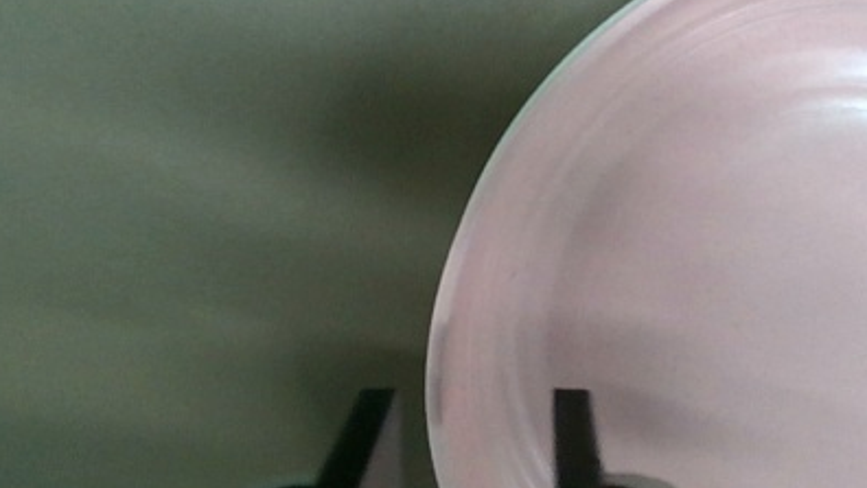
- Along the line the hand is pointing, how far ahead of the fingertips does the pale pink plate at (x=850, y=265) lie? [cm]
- Roughly 4.5 centimeters
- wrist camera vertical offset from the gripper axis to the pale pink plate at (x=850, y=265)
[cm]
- Up: 2.3 centimeters
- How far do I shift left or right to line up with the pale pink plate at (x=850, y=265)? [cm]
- Right: 9.0 centimeters
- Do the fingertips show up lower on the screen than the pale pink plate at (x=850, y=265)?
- Yes
